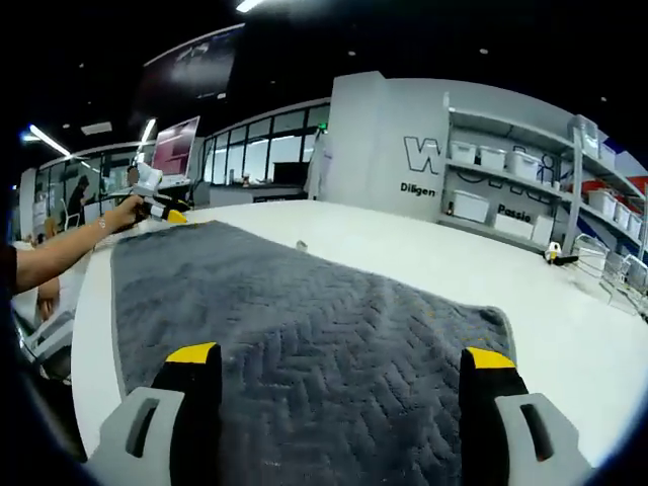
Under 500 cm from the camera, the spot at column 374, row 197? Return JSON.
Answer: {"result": true}
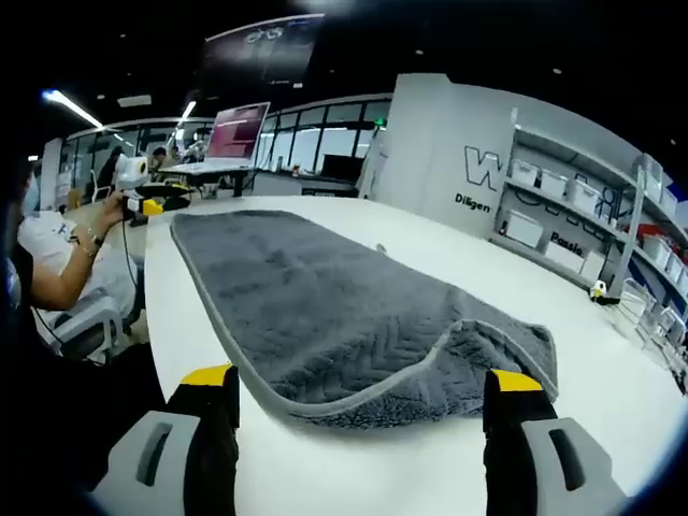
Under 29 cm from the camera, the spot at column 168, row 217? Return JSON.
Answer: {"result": false}
